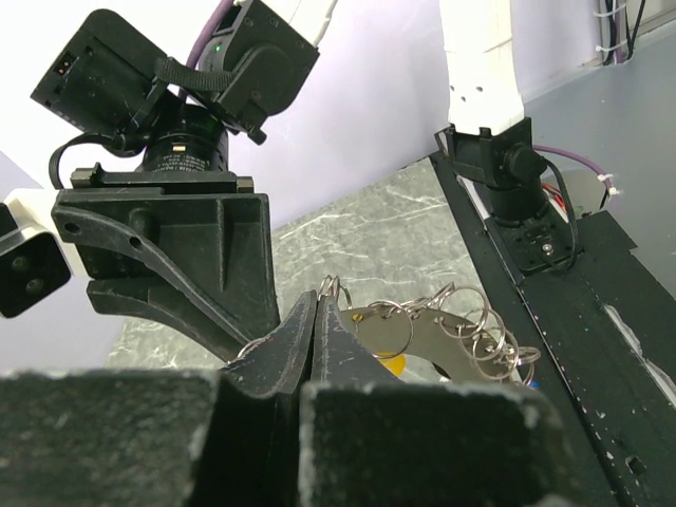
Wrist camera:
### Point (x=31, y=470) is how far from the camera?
Depth: 30 millimetres.

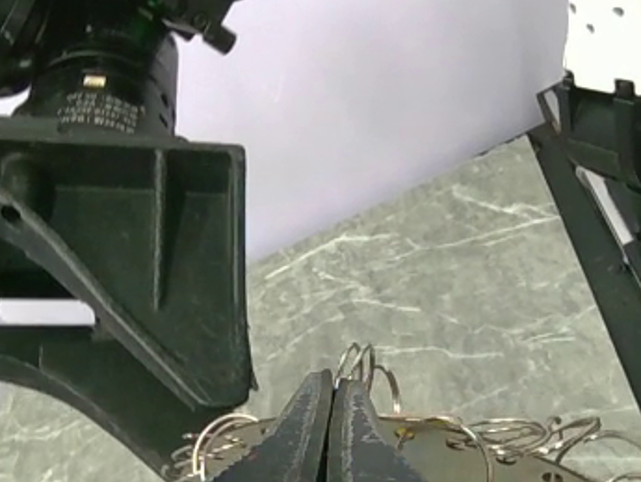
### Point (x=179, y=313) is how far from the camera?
Depth: 196 millimetres.

